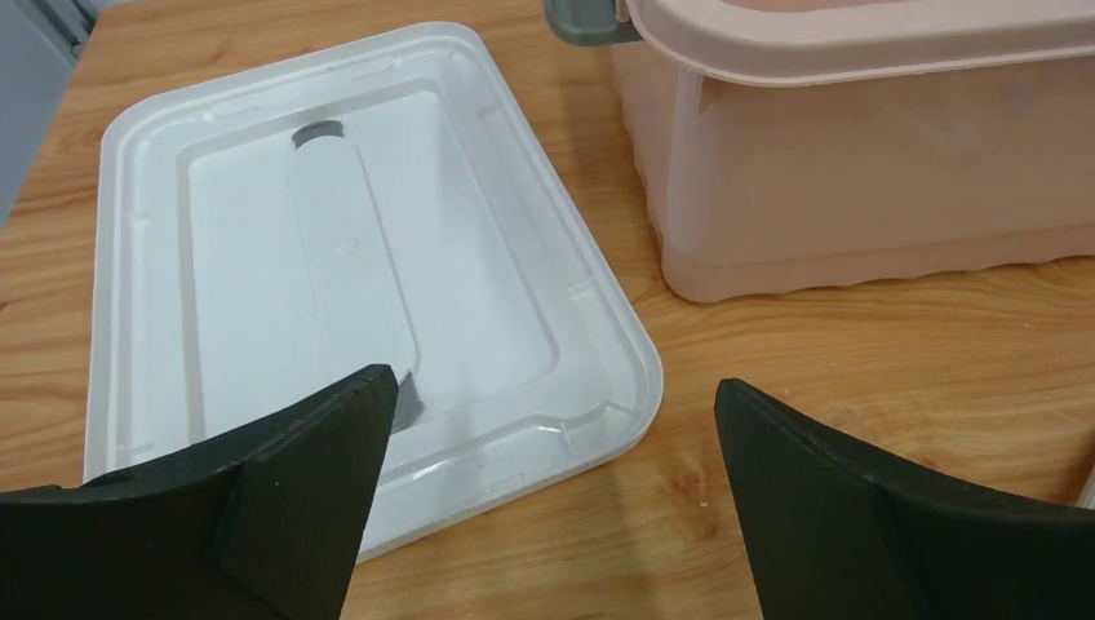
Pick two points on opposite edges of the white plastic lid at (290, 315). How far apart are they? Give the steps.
Real size ≈ 22.5 cm
Endpoints: (88, 398), (571, 201)
Size in the image = √((571 − 88)² + (398 − 201)²) = 522 px
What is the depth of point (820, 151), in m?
0.156
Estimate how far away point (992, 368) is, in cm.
22.7
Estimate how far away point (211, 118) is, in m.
0.327
